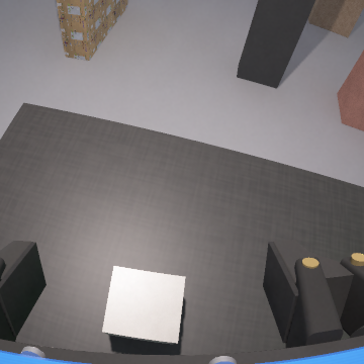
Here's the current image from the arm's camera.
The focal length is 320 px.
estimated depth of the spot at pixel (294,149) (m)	1.54
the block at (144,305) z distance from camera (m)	0.27
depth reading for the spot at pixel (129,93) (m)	1.60
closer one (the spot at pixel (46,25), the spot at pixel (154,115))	spot at pixel (154,115)
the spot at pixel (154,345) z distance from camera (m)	0.30
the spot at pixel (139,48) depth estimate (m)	1.80
